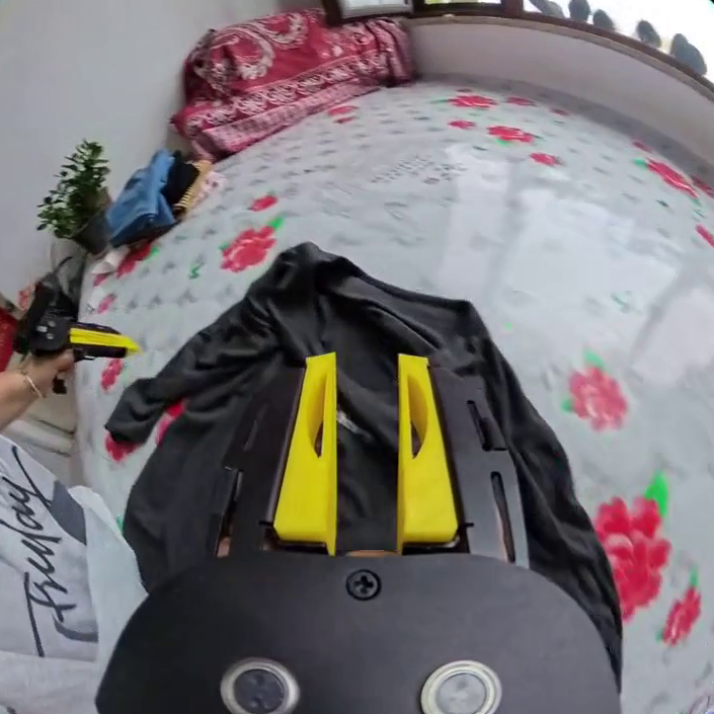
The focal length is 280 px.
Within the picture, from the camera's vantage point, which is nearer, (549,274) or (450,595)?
(450,595)

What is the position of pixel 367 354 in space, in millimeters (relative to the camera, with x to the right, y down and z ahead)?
(11, -3, 312)

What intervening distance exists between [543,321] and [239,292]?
1.440ft

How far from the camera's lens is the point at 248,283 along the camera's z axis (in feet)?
1.449

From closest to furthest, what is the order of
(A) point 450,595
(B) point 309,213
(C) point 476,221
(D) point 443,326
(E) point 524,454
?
(A) point 450,595, (E) point 524,454, (D) point 443,326, (C) point 476,221, (B) point 309,213

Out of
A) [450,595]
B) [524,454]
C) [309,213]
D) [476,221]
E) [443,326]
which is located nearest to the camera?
[450,595]

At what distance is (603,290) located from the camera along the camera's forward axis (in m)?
0.288

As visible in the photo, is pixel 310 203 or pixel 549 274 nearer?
pixel 549 274

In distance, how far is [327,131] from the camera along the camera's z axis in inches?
30.14

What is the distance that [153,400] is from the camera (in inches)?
14.14

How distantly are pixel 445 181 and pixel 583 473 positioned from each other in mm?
513

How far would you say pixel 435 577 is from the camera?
4.3 cm

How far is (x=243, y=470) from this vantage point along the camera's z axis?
0.232 feet

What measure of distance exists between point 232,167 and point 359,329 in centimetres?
88.5

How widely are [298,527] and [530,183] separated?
61.8 cm

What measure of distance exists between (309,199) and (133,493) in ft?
1.994

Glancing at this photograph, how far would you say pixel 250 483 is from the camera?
0.220 ft

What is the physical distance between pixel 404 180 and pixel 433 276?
27.8 cm

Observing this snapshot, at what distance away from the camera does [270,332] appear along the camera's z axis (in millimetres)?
346

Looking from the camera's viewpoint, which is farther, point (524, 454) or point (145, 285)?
point (145, 285)

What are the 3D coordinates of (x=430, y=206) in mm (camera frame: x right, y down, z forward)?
(125, -255, 435)

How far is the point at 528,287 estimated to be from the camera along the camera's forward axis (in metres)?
0.316

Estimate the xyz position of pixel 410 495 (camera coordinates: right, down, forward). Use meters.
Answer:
(0.013, 0.034, 0.065)
